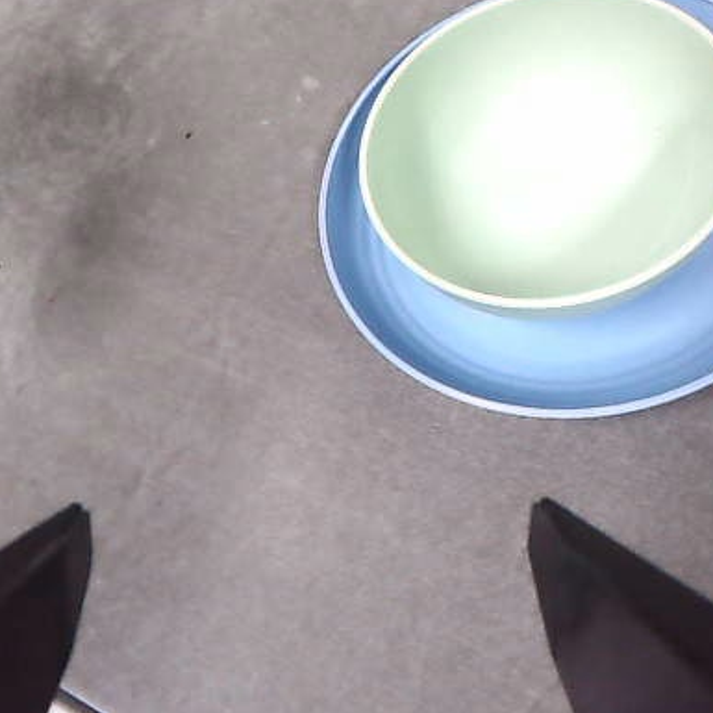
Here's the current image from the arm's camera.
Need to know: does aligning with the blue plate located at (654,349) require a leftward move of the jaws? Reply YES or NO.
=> NO
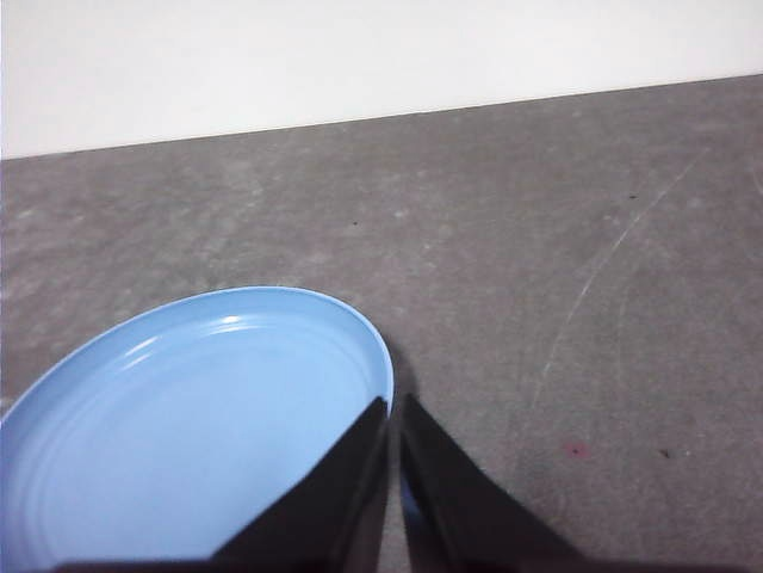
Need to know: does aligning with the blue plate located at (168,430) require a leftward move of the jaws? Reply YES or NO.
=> YES
